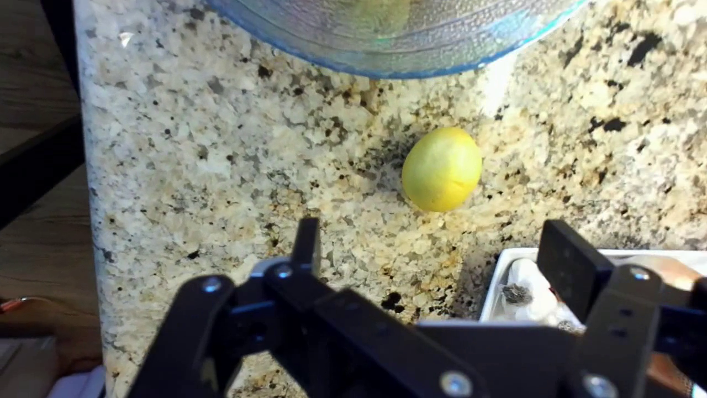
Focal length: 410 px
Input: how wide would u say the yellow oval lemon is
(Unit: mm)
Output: 57 millimeters
